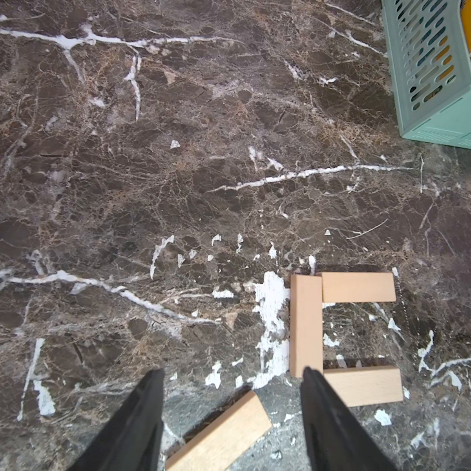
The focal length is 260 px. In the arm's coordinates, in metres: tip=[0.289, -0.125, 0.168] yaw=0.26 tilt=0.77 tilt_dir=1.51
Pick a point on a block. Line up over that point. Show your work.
Block: at (306, 303)
Spot straight below the gripper: (183, 338)
Offset right in the image ~ 0.115 m
Offset up in the image ~ 0.028 m
Image right, in the arm's axes = (cos(yaw), sin(yaw)) = (cos(0.26), sin(0.26)) = (0.966, 0.257)
Image up, in the arm's axes = (-sin(yaw), cos(yaw)) = (-0.257, 0.966)
Move = offset right * image right + offset up * image up = 0.115 * (0.966, 0.257) + 0.028 * (-0.257, 0.966) = (0.104, 0.057) m
Target = tip + move = (0.289, -0.125) + (0.104, 0.057) = (0.393, -0.068) m
Distance to move = sqrt(0.104**2 + 0.057**2) = 0.119 m
Lined up before moving (within 0.02 m)? 0.119 >= 0.02, so no
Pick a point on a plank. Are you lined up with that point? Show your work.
Plank: at (371, 385)
Spot straight below the gripper: (183, 338)
Offset right in the image ~ 0.181 m
Offset up in the image ~ -0.045 m
Image right, in the arm's axes = (cos(yaw), sin(yaw)) = (cos(0.26), sin(0.26)) = (0.966, 0.257)
Image up, in the arm's axes = (-sin(yaw), cos(yaw)) = (-0.257, 0.966)
Move = offset right * image right + offset up * image up = 0.181 * (0.966, 0.257) + (-0.045) * (-0.257, 0.966) = (0.186, 0.003) m
Target = tip + move = (0.289, -0.125) + (0.186, 0.003) = (0.475, -0.122) m
Distance to move = sqrt(0.186**2 + 0.003**2) = 0.186 m
Lined up (within 0.02 m)? 0.186 >= 0.02, so no
